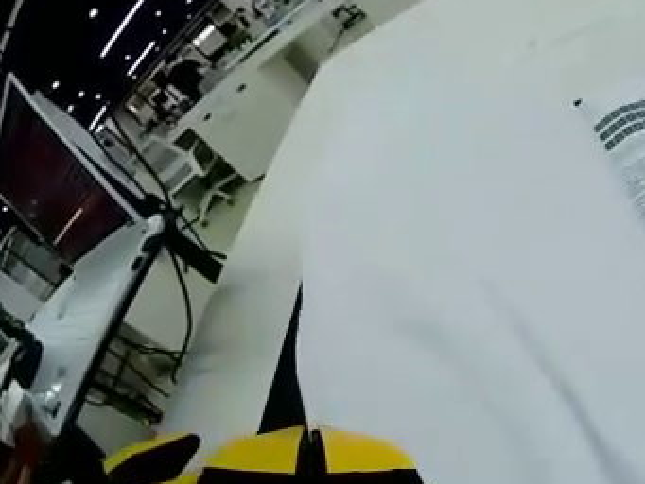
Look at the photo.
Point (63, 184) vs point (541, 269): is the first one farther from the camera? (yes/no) Yes
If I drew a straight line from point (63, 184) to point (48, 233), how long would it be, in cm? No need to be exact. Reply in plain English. I'd say 20 cm.
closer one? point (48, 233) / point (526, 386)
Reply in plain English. Point (526, 386), it seems.
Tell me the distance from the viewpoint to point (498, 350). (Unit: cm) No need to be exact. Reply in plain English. Roughly 20 cm.
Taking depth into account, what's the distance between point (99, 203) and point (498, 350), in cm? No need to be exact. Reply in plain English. That's roughly 42 cm.
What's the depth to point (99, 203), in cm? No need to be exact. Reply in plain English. Somewhere near 40 cm.
